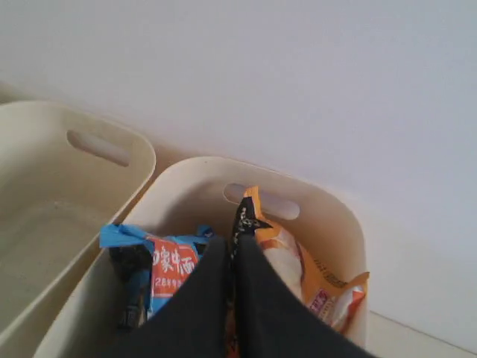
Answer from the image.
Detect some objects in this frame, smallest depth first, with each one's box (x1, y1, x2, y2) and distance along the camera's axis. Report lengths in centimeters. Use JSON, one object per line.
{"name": "blue snack bag", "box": [100, 224, 215, 319], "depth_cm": 24.0}
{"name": "orange snack bag", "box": [236, 186, 369, 333], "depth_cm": 26.6}
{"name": "beige plastic bin", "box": [34, 157, 367, 358], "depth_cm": 36.2}
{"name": "beige plastic bin", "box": [0, 101, 155, 358], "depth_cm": 42.7}

